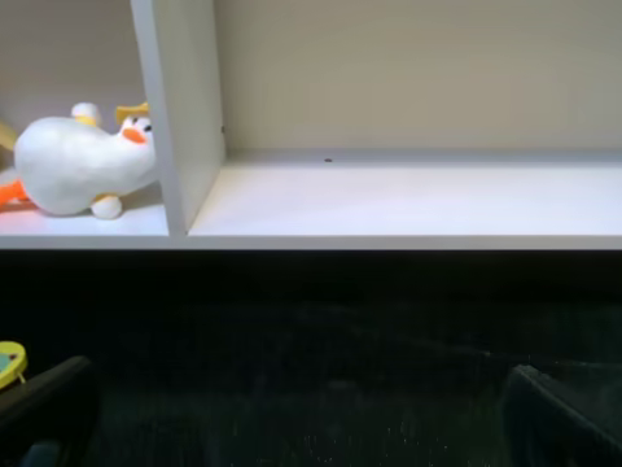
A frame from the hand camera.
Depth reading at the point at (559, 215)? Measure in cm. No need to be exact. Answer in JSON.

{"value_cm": 34}

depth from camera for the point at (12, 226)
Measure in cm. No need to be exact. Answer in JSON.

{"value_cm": 32}

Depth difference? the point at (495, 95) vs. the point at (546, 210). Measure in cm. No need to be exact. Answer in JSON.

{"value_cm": 11}

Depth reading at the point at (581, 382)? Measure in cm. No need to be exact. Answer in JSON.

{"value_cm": 30}

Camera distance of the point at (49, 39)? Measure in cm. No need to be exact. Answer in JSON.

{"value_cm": 40}

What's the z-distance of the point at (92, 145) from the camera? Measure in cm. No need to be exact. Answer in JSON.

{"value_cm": 32}

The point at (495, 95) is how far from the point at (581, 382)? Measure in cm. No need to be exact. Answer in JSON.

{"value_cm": 29}

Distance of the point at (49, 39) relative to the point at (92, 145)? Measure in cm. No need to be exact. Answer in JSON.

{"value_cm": 17}

